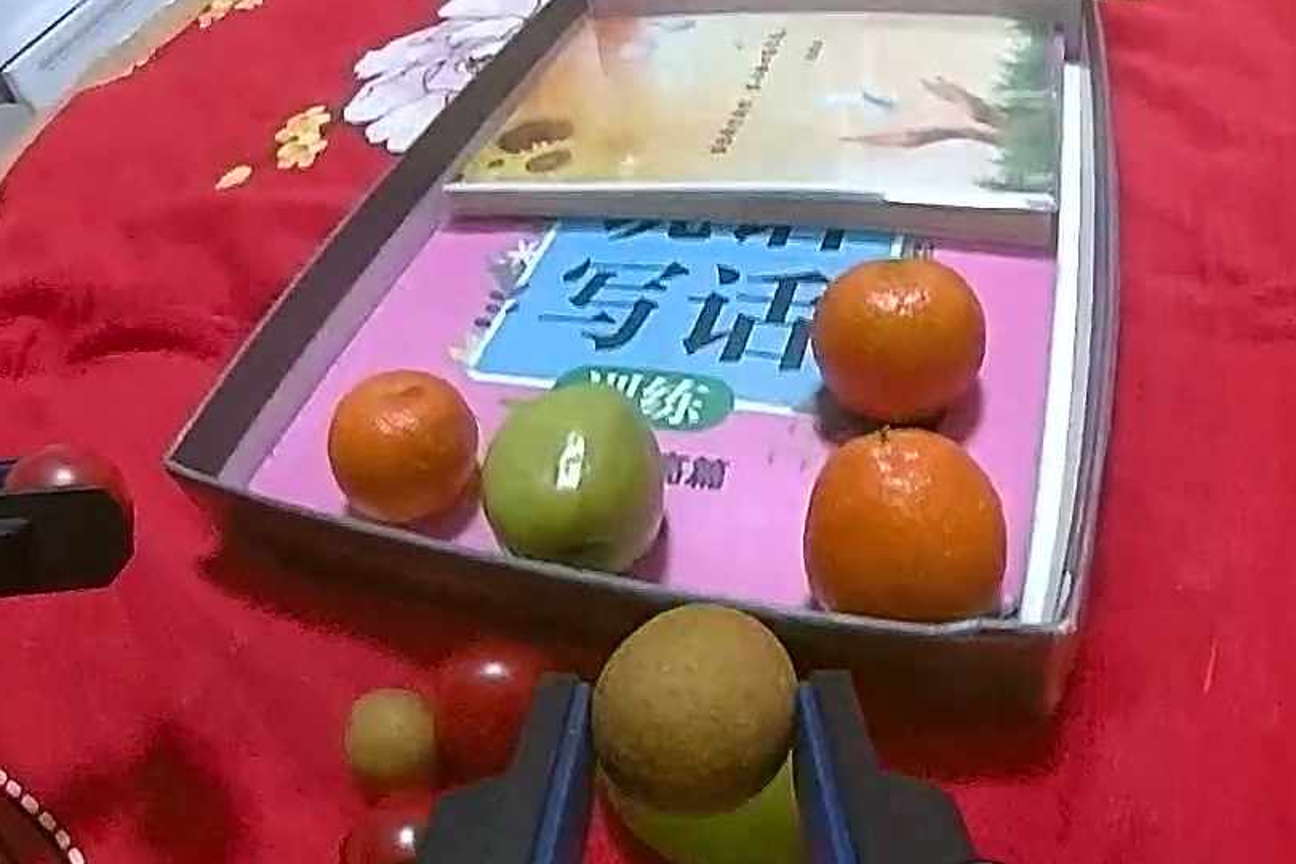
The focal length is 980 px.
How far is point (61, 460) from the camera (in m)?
0.163
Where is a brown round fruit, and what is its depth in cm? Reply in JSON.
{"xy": [696, 698], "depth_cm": 11.1}
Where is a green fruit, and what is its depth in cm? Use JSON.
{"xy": [572, 488], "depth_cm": 20.0}
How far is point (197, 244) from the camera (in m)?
0.364
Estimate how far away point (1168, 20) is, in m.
0.339
